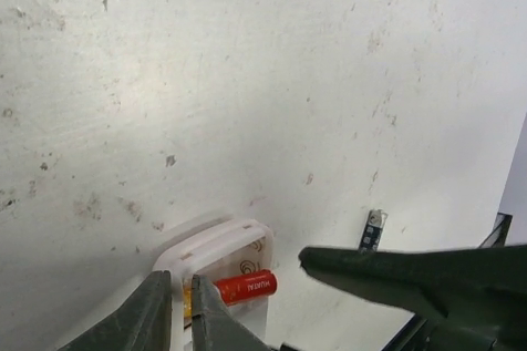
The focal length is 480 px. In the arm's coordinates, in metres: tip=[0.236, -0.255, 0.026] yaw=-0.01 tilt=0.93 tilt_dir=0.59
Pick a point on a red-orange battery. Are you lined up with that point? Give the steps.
Red-orange battery: pixel (247, 287)
Where the gripper would land if lowered straight down: (141, 262)
Offset right in the image ≈ 0.034 m
Offset up in the image ≈ -0.018 m
Image right, in the arm's axes = (cos(yaw), sin(yaw)) = (cos(-0.01), sin(-0.01)) = (1.000, -0.010)
Image up, in the arm's axes = (-sin(yaw), cos(yaw)) = (0.010, 1.000)
Move = offset right × image right + offset up × image up = 0.034 × (1.000, -0.010) + (-0.018) × (0.010, 1.000) = (0.034, -0.018) m
Target = tip + move = (0.236, -0.255) + (0.034, -0.018) = (0.270, -0.273) m
Length of the move = √(0.034² + (-0.018)²) = 0.038 m
Lined up (within 0.02 m)? 0.038 ≥ 0.02, so no
